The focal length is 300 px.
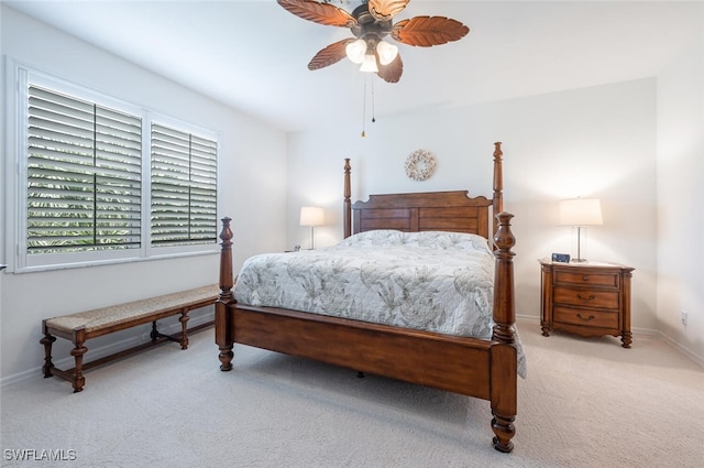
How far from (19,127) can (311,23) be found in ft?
7.16

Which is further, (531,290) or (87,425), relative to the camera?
(531,290)

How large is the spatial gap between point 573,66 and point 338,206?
3.07m

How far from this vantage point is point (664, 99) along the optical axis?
2.90m

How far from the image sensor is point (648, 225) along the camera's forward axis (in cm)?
307

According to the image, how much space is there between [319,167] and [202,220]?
1899 millimetres

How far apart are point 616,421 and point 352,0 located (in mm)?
2988

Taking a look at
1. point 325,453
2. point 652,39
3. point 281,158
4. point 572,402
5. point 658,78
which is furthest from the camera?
point 281,158

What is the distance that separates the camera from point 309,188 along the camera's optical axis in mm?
4754

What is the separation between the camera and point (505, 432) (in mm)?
1479

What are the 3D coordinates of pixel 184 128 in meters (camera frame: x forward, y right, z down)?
(3.28, -1.82, -1.14)

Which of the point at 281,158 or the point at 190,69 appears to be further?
the point at 281,158

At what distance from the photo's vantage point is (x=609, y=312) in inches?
110

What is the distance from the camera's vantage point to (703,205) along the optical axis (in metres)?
2.41

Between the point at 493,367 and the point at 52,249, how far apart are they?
3105 mm

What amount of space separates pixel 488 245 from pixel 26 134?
4.23 meters

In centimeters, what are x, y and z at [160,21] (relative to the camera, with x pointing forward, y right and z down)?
(222, -141, -156)

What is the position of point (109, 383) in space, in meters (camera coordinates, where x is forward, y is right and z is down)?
(2.11, -1.69, 1.04)

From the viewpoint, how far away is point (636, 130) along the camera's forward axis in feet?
10.2

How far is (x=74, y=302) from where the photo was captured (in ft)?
7.86

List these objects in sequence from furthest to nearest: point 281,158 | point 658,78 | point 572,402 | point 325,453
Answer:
1. point 281,158
2. point 658,78
3. point 572,402
4. point 325,453

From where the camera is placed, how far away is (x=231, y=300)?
91.8 inches

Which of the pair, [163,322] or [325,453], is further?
[163,322]
